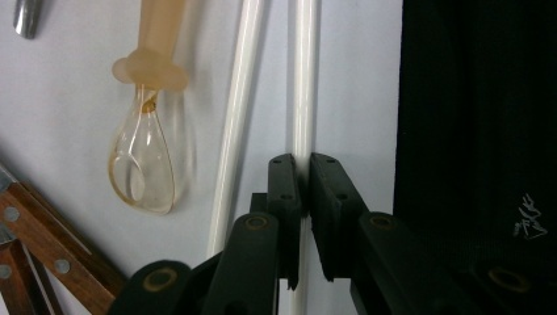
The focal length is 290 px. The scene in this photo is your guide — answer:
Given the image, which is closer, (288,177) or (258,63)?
(288,177)

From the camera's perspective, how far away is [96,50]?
0.363ft

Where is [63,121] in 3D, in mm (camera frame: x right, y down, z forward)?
(-87, -15, 114)

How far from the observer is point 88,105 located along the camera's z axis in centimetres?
11.3

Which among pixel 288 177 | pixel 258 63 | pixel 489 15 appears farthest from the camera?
pixel 489 15

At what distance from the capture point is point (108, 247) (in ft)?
0.388

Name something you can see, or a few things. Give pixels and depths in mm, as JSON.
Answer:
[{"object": "amber handle", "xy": [160, 34], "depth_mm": 98}, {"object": "white chopstick", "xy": [302, 79], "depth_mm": 106}]

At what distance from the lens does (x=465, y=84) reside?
6.81 inches

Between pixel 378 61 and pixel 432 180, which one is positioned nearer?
pixel 378 61

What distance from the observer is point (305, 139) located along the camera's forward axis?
10.6cm

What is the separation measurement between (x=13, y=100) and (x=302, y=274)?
135 mm

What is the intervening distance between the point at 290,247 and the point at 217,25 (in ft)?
0.275

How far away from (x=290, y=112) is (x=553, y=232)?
0.220 metres

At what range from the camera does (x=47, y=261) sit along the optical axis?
0.109 m

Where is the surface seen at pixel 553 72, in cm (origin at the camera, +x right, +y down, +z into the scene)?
(15.9, -4.9, 16.4)

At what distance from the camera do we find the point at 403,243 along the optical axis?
58mm

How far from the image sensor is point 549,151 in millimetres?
180

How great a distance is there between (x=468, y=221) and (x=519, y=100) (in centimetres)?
8.6
